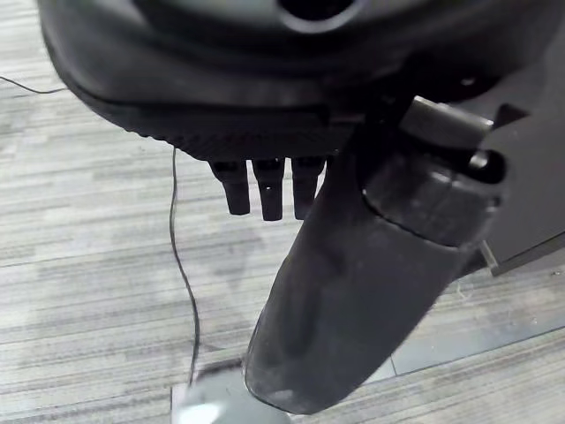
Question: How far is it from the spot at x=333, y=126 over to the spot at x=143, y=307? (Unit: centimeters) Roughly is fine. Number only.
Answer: 69

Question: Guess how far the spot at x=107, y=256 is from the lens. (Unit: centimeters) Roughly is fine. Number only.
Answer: 67

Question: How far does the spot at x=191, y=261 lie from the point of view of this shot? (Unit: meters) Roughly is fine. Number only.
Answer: 0.67

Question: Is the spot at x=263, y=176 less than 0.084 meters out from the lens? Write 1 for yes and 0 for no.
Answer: 0

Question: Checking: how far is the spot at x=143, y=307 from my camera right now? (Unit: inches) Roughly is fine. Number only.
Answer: 24

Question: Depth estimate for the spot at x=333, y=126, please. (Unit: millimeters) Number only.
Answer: 65

